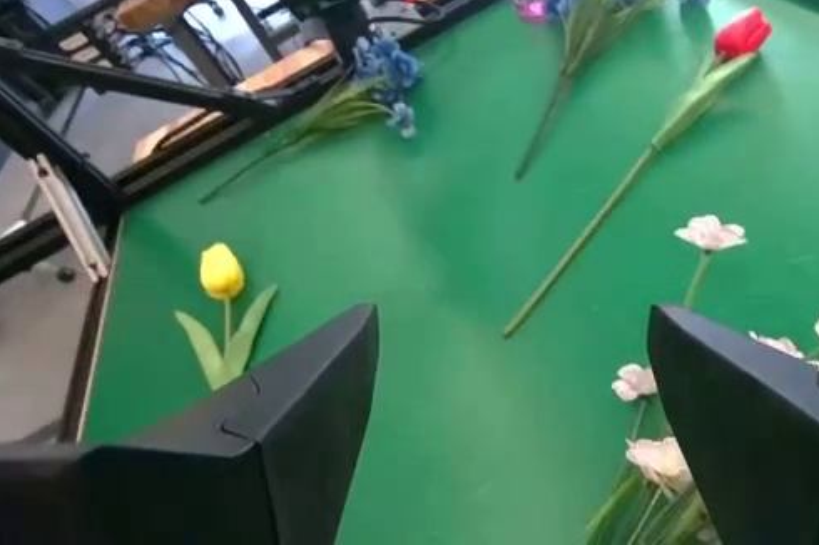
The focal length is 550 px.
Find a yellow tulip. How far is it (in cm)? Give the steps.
Position in the image: (219, 266)
Edges: (222, 244), (222, 300)
Apparent size = 300 − 244 = 56 px
Physical size ≈ 4.8 cm
Distance = focal length × physical size / apparent size = 550 × 4.8 / 56 = 47.1 cm
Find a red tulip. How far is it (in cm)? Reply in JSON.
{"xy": [739, 37], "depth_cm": 41.9}
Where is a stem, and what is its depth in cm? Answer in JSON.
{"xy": [562, 91], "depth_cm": 49.9}
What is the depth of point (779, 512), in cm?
7.1
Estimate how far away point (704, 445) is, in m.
0.088
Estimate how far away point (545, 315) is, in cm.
34.9
